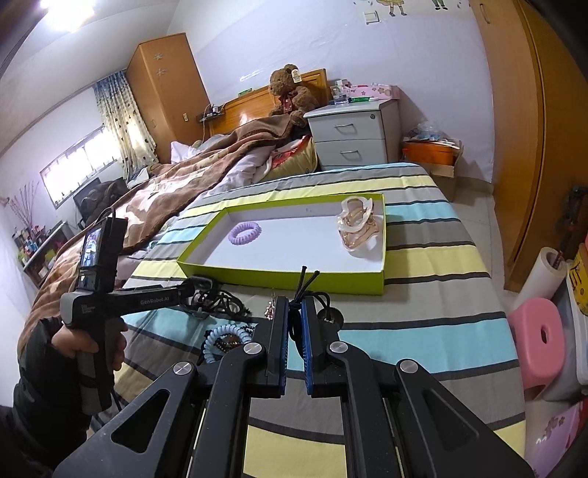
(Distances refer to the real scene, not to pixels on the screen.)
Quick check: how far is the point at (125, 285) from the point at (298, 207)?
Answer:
37.3cm
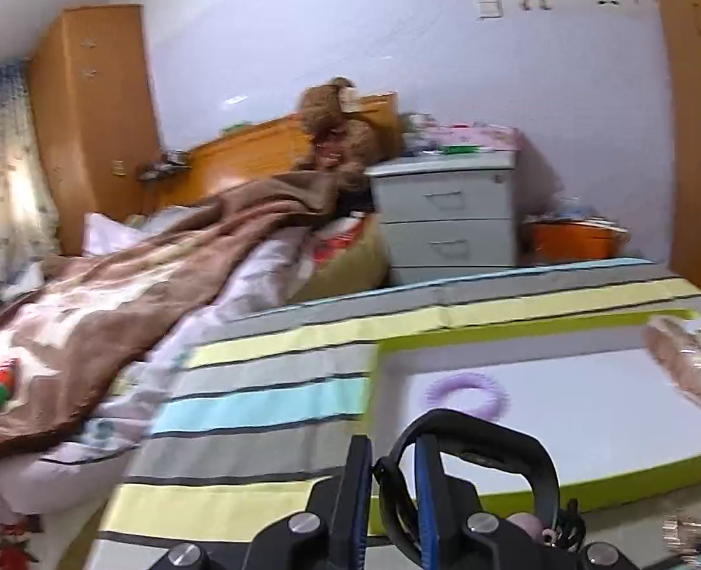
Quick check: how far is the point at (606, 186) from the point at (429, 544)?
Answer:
153.2cm
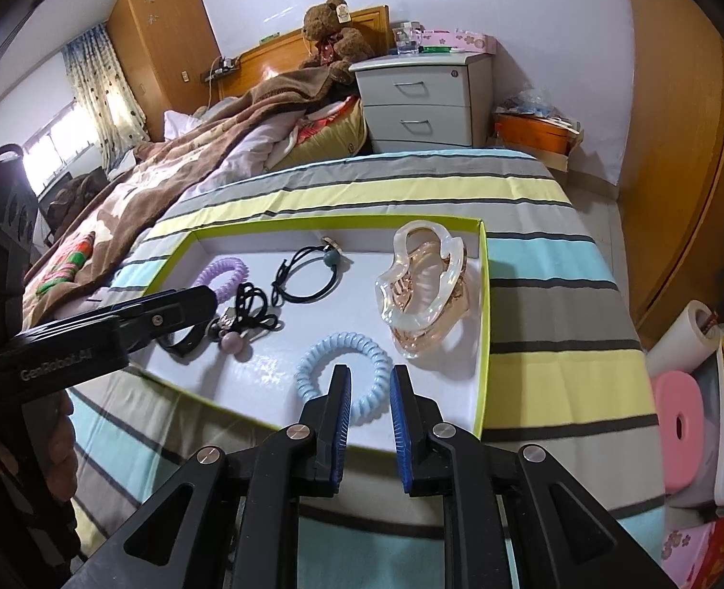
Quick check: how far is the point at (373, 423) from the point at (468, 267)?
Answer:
12.3cm
